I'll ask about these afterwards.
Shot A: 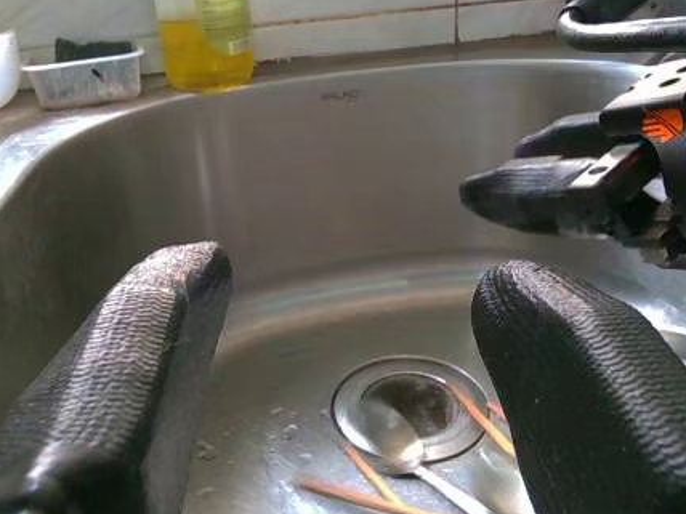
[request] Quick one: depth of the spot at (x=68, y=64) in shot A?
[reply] I'd estimate 439 millimetres.
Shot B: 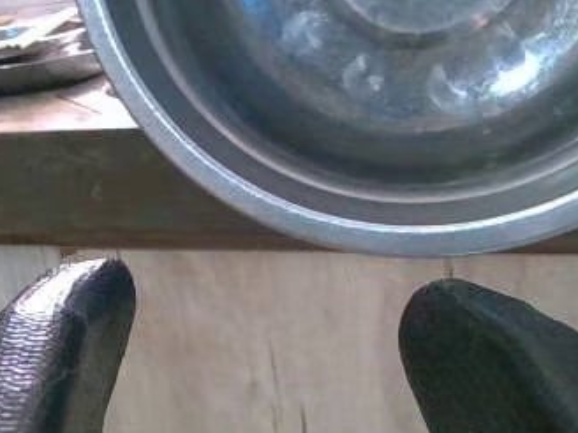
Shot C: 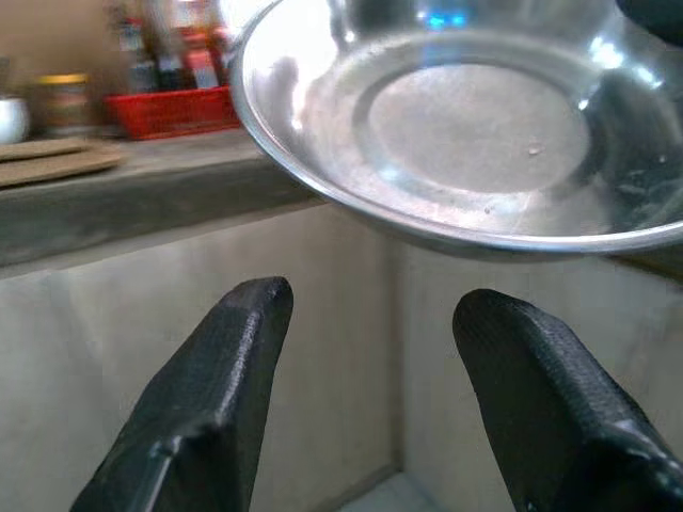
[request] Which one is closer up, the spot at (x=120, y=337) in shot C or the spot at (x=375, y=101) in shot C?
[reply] Looks like the spot at (x=375, y=101) in shot C.
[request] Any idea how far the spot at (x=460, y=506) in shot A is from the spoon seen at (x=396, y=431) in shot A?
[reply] Roughly 72 millimetres.
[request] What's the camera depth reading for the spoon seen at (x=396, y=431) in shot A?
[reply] 454 millimetres.
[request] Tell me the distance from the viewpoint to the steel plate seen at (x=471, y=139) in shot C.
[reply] It's about 174 millimetres away.
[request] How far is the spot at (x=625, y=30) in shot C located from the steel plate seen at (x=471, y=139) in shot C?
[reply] Best guess: 79 millimetres.
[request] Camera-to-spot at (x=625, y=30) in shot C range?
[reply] It's roughly 177 millimetres from the lens.
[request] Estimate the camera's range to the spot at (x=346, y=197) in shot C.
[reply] I'd estimate 101 millimetres.
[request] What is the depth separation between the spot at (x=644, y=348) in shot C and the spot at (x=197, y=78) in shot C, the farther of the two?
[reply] The spot at (x=197, y=78) in shot C is 443 millimetres farther back.
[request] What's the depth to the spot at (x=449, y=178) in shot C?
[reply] Approximately 162 millimetres.
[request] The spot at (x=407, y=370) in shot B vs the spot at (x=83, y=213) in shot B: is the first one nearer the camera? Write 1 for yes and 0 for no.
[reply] 1
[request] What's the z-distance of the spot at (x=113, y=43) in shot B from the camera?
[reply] The spot at (x=113, y=43) in shot B sits about 179 millimetres away.
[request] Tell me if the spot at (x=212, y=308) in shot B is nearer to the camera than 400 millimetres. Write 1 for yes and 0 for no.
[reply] 0
